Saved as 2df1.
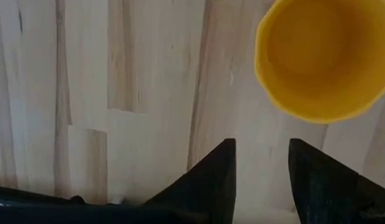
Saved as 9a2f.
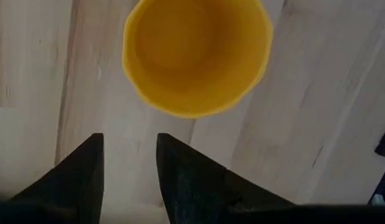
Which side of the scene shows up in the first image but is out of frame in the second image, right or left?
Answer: left
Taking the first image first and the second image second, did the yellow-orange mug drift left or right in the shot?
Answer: left
